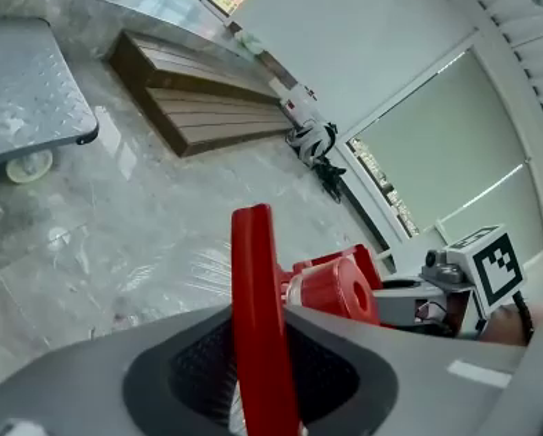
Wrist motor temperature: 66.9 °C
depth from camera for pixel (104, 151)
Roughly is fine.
0.55 m
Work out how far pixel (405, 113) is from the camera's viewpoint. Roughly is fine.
2.20 m
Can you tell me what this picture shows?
A tilted wide-angle view of a room with a shiny pale floor, brown steps and a window with a blind, with red and grey gripper parts in the foreground.
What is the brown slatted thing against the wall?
A set of low steps
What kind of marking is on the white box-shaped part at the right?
A black-and-white square fiducial marker
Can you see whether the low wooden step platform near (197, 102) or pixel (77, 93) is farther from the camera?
the low wooden step platform near (197, 102)
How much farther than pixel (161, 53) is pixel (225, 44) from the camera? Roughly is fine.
0.60 m
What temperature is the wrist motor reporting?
The wrist motor is reporting 66.9 °C.
